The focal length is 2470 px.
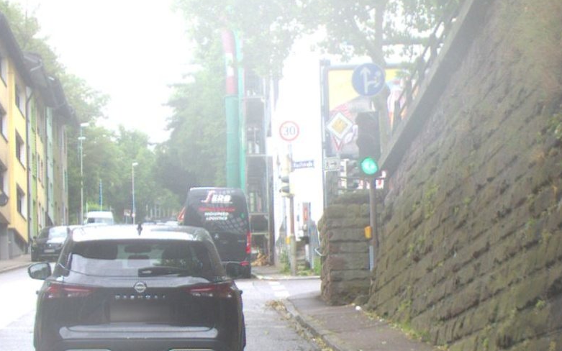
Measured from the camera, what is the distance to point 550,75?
22.6 metres

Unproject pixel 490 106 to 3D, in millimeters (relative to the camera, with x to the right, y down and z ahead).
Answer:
(2596, -849, 30675)

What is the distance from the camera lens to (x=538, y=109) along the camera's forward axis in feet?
83.5

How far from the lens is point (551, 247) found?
22.8 metres

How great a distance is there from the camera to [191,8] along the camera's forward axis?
1857 inches

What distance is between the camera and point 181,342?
2028cm

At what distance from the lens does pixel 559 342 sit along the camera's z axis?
69.1ft

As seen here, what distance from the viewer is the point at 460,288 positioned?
30.5 metres

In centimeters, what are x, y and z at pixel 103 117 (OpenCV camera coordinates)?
(-146, -47, 2035)

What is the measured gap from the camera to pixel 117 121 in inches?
799

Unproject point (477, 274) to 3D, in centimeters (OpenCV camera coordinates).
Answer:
(229, 114, 2883)

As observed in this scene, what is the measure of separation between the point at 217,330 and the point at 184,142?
5.15 ft

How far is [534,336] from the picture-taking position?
74.8ft
